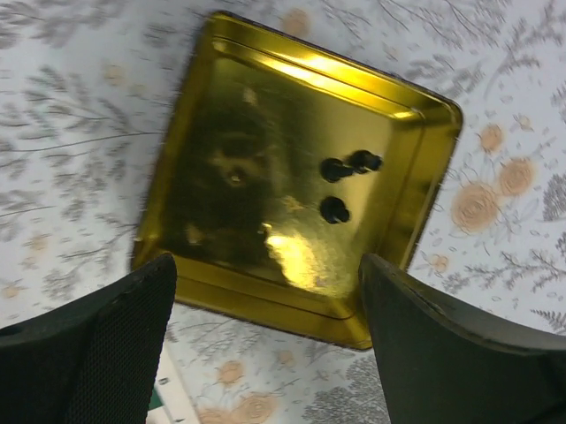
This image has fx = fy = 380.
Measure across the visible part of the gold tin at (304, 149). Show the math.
Actual span ≈ 17.2 cm
Opposite edges: (240, 317), (340, 56)
Span in pixels = √((340 − 240)² + (317 − 56)²) = 280 px
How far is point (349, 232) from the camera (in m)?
0.29
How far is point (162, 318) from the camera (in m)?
0.13
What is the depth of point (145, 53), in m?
0.26
